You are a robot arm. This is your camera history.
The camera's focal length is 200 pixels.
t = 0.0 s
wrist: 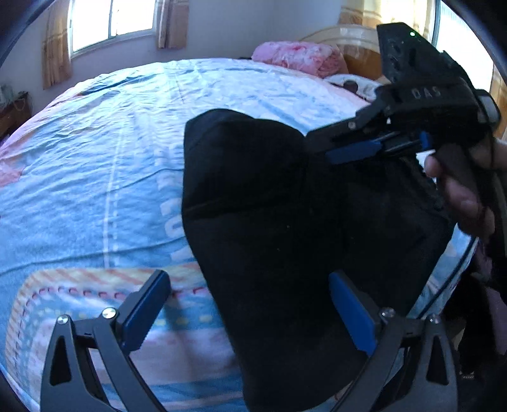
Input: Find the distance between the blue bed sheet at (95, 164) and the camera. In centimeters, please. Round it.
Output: 17 centimetres
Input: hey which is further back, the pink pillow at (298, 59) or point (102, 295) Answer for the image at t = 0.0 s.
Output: the pink pillow at (298, 59)
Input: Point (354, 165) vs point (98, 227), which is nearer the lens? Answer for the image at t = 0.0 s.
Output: point (98, 227)
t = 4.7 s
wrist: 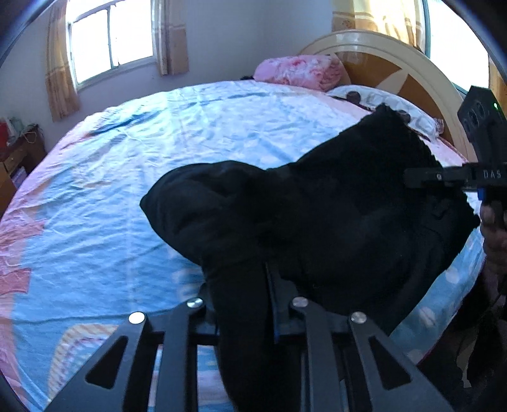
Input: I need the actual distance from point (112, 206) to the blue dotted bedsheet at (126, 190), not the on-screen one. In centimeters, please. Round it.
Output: 4 centimetres
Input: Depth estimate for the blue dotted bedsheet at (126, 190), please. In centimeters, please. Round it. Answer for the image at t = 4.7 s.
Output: 28 centimetres
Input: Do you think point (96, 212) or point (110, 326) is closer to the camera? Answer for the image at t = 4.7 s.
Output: point (110, 326)
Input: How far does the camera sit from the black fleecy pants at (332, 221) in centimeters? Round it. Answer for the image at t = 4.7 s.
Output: 15 centimetres
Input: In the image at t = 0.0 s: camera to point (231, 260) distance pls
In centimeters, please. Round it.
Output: 11 centimetres
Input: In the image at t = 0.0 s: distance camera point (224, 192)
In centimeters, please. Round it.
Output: 13 centimetres
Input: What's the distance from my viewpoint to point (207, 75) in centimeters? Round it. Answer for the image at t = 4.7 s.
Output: 178 centimetres
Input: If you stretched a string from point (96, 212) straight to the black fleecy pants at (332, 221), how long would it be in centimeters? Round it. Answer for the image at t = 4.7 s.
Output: 33 centimetres
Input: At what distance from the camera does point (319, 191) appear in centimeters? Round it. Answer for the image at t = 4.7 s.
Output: 16 centimetres
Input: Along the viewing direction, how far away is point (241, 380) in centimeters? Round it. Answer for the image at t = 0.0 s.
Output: 8 centimetres
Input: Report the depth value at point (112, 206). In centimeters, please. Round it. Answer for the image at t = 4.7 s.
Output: 25 centimetres
